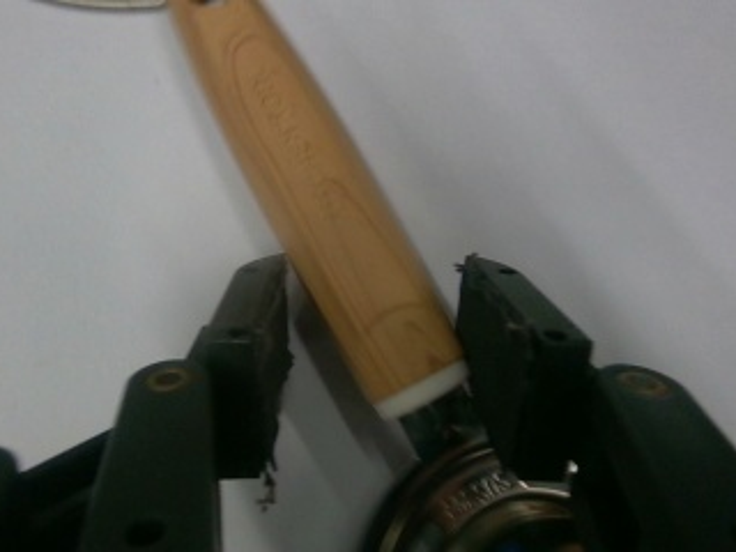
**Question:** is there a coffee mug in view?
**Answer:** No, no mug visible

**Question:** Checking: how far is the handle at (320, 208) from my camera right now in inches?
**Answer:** 3.8 in

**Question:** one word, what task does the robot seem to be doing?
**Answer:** Grasping

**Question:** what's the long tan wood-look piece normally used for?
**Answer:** Holding a utensil or tool

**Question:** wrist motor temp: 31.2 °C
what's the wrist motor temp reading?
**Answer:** 31.2 °C

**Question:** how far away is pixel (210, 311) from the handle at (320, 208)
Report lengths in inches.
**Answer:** 1.4 in

